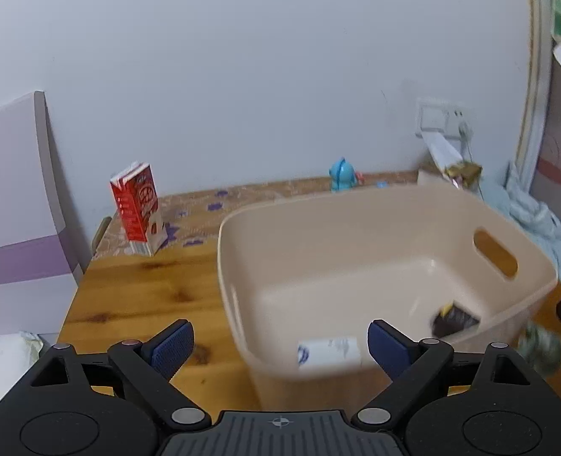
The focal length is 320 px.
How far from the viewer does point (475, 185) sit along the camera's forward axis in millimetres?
544

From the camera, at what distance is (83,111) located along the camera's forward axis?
461 millimetres

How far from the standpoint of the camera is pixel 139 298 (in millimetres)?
372

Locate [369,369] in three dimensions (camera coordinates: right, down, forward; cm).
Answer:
(4.9, 7.7, 15.7)

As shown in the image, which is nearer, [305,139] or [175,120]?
[175,120]

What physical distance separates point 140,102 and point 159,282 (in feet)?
1.04

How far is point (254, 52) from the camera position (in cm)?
48.5

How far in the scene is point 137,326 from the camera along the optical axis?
0.33 meters

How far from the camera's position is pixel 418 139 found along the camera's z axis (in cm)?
63.4

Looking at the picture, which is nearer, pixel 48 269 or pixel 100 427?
pixel 100 427

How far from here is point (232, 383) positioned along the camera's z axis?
27.0 centimetres

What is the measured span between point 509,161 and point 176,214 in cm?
86.5

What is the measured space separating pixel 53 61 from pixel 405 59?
0.67 metres

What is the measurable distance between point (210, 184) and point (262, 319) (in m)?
0.35

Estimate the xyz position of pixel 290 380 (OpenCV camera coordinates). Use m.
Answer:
(0.005, 0.080, 0.153)

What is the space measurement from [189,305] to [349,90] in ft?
1.55

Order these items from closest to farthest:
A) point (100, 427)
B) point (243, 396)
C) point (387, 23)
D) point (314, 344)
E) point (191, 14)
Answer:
point (100, 427)
point (243, 396)
point (314, 344)
point (191, 14)
point (387, 23)

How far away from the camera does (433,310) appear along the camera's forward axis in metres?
0.33

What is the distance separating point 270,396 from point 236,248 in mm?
157

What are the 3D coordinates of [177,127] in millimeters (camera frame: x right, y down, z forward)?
(-184, -183, 527)

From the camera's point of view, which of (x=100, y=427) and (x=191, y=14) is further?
(x=191, y=14)

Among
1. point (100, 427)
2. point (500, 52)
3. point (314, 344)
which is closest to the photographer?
point (100, 427)

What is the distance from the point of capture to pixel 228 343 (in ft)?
1.02
